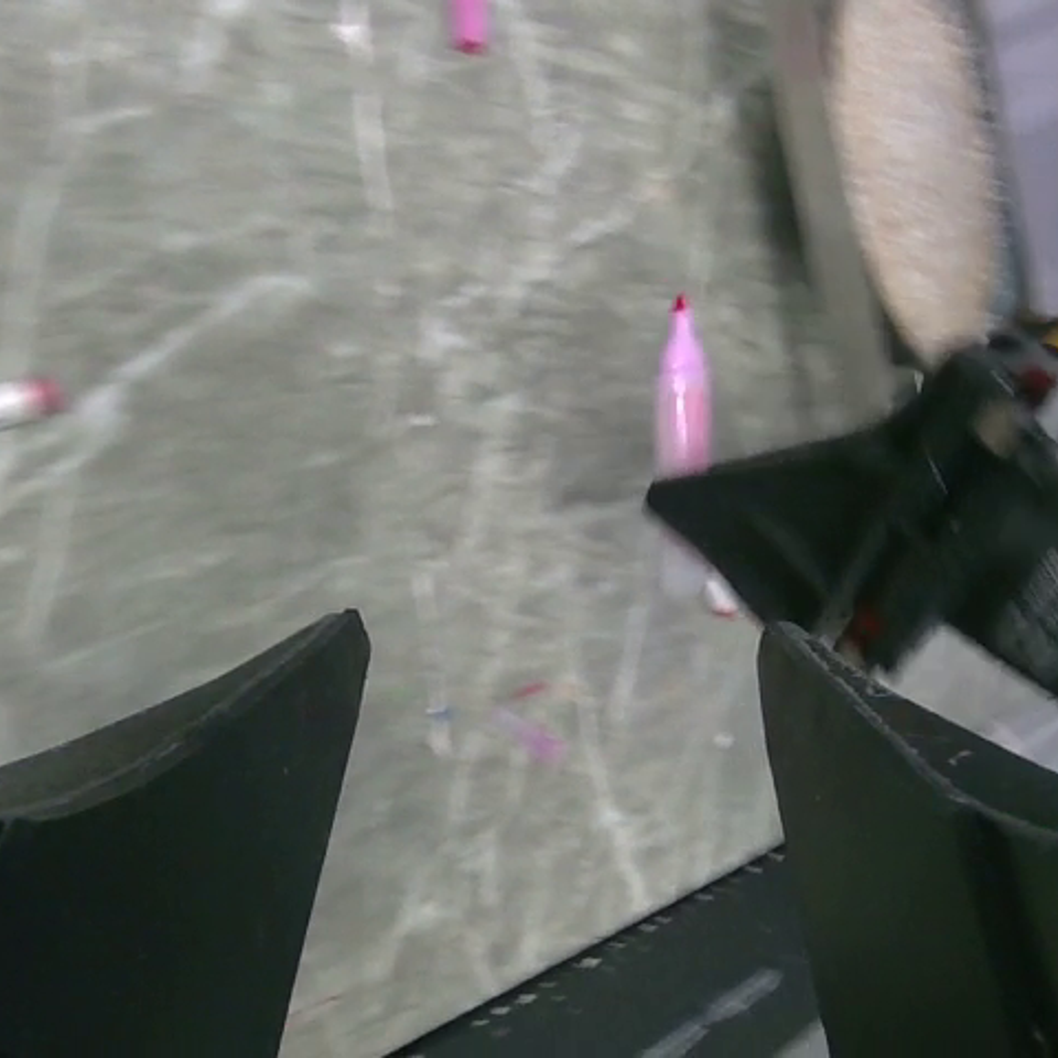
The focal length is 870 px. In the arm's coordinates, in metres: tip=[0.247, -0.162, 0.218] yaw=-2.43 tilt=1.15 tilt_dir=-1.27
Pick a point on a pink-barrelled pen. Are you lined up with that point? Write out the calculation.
Pink-barrelled pen: pixel (477, 38)
Going straight down, the gripper lands at: (191, 625)
Error right in the image ~ 0.098 m
Error up in the image ~ 0.263 m
Image right, in the arm's axes = (cos(yaw), sin(yaw)) = (cos(-2.43), sin(-2.43)) = (-0.757, -0.653)
Image up, in the arm's axes = (-sin(yaw), cos(yaw)) = (0.653, -0.757)
Move = error right * image right + error up * image up = 0.098 * (-0.757, -0.653) + 0.263 * (0.653, -0.757) = (0.098, -0.263) m
Target = tip + move = (0.247, -0.162) + (0.098, -0.263) = (0.345, -0.425) m
Distance to move = sqrt(0.098**2 + (-0.263)**2) = 0.281 m
Lined up (within 0.02 m)? 0.281 >= 0.02, so no
